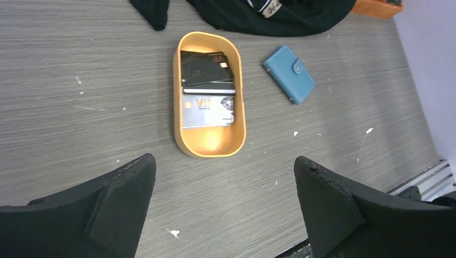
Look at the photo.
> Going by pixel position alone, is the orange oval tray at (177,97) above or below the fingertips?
The orange oval tray at (177,97) appears above the fingertips in the photo.
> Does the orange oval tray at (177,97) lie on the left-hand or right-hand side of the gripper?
Left, that's it.
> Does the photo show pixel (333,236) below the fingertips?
Yep.
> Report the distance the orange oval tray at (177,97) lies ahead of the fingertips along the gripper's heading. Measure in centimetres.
Around 16.2 cm to go.
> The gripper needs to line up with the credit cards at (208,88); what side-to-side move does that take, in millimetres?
27 mm to the left, approximately.
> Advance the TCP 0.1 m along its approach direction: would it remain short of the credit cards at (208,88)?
yep
